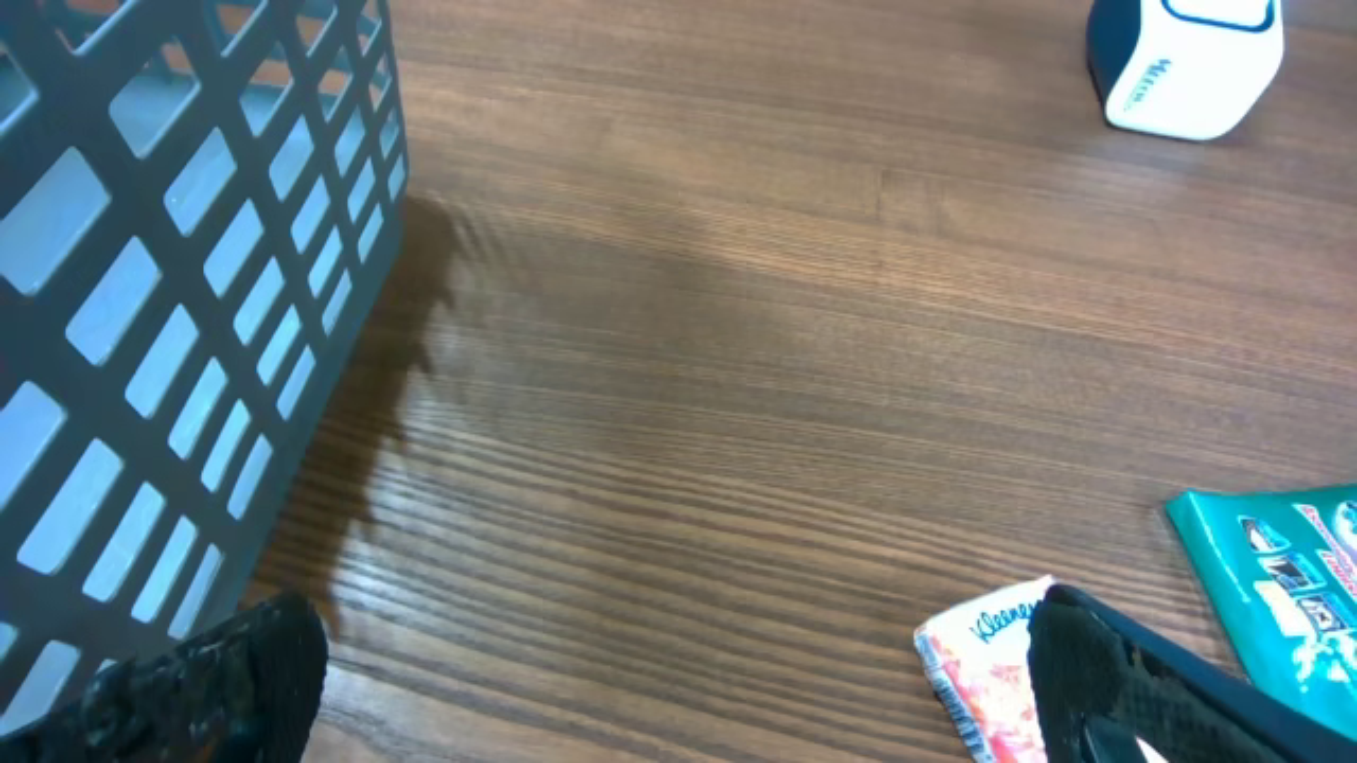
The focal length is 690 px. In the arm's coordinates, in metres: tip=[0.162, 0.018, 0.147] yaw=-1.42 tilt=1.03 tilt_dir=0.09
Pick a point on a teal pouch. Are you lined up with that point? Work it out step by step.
Teal pouch: pixel (1269, 543)
Where the gripper would land if it went straight down: (629, 743)
Offset right in the picture ≈ 0.258 m
Offset up in the picture ≈ 0.075 m
Picture right, in the arm's axes = (cos(yaw), sin(yaw)) = (cos(-1.42), sin(-1.42)) = (0.150, -0.989)
Picture up, in the arm's axes = (-sin(yaw), cos(yaw)) = (0.989, 0.150)
Move = offset right · picture right + offset up · picture up = 0.258 · (0.150, -0.989) + 0.075 · (0.989, 0.150) = (0.113, -0.244) m
New position = tip + move = (0.162, 0.018) + (0.113, -0.244) = (0.275, -0.226) m
Length of the move = √(0.113² + (-0.244)²) = 0.269 m
Lined up (within 0.02 m)? 0.269 ≥ 0.02, so no
